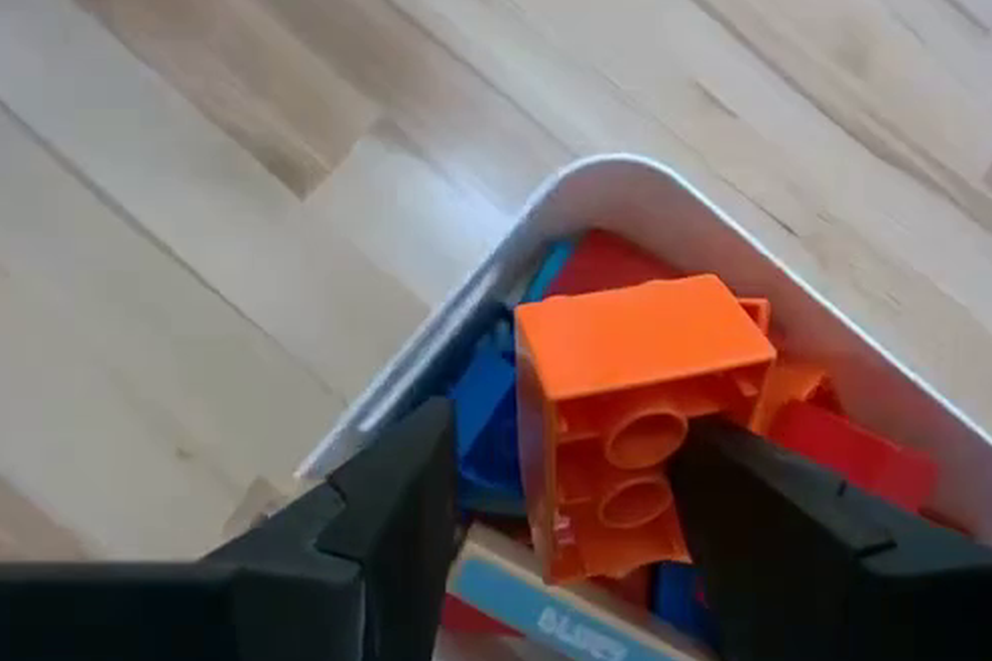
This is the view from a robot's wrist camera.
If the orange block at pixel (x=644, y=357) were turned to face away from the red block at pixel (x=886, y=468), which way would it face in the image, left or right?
left

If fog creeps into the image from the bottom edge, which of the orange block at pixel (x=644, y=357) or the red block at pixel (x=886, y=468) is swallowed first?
the red block

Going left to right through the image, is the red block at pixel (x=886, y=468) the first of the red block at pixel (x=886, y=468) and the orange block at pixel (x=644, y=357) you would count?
no

